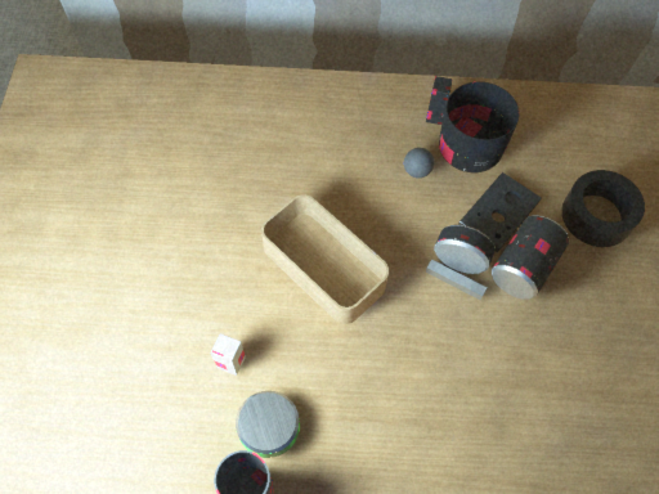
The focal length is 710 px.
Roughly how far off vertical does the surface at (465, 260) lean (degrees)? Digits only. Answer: 0
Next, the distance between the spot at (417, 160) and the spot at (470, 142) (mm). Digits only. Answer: 87
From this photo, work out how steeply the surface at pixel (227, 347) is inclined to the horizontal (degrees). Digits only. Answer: 1
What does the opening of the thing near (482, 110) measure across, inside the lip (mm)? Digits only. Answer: 111
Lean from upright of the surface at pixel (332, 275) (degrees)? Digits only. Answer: 90
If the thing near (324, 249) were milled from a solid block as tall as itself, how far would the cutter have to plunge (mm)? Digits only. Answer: 55
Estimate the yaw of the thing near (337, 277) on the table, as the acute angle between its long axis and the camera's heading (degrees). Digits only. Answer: 46
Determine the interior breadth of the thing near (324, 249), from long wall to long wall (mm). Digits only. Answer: 93
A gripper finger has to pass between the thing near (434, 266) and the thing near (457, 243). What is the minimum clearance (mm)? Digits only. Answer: 6
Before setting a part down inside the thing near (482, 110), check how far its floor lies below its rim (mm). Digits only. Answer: 88
